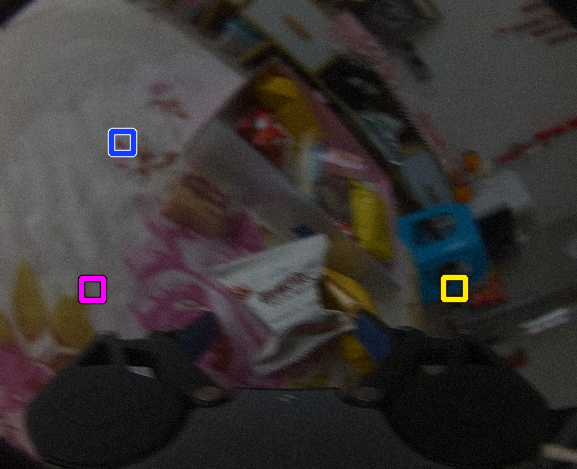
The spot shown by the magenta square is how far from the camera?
approx. 4.7 in
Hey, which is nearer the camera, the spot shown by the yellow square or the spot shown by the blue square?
the spot shown by the blue square
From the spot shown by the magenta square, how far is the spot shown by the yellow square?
approx. 53.1 in
